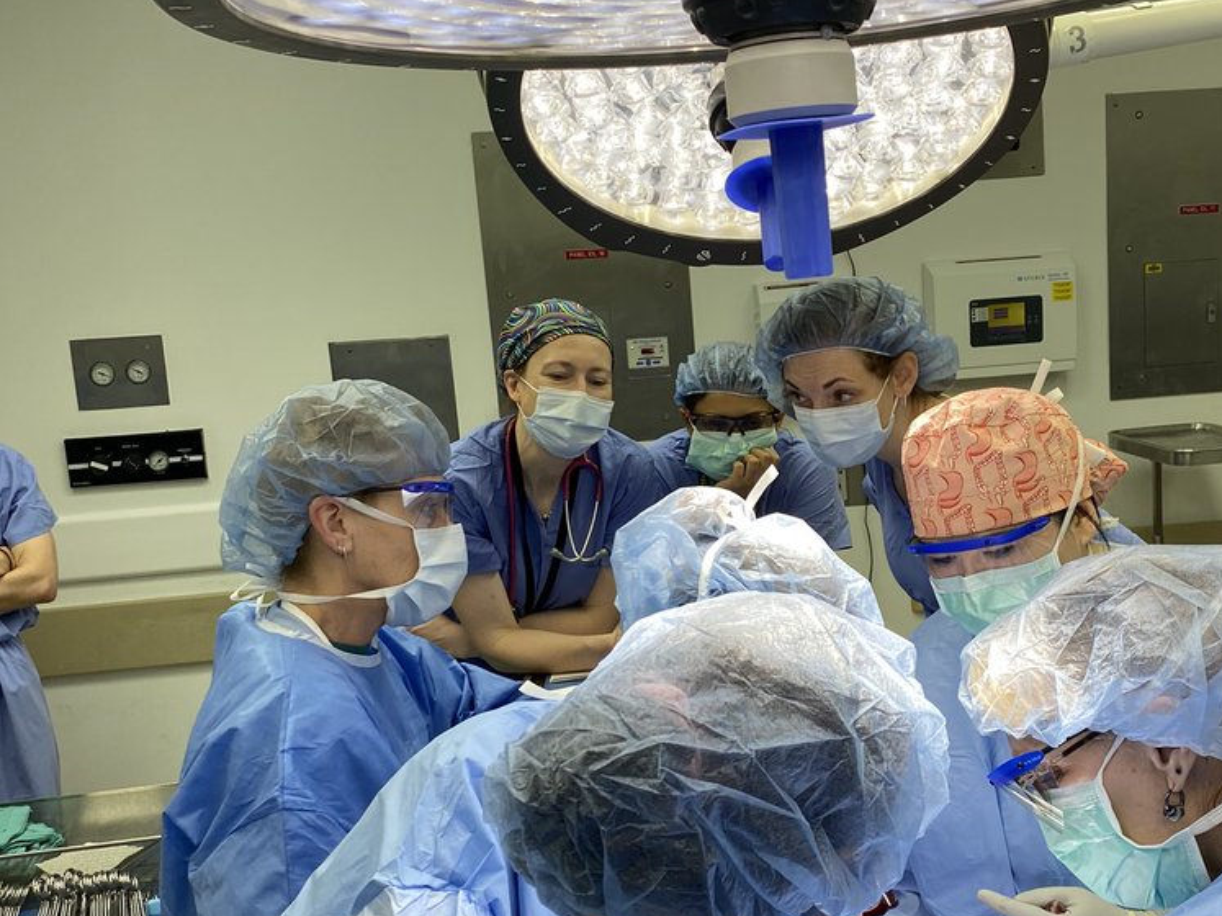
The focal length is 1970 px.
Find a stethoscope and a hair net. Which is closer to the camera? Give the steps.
Stethoscope: pixel (566, 520), depth ≈ 245.7 cm
Hair net: pixel (727, 774), depth ≈ 117.7 cm
Compare the depths: 117.7 < 245.7
Closer: hair net
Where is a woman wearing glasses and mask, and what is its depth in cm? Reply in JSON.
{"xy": [979, 570], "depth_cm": 180.8}
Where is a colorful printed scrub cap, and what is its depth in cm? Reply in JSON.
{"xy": [998, 463], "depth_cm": 177.8}
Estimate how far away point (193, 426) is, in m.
3.284
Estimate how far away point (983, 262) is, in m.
3.433
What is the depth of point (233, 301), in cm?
325.4
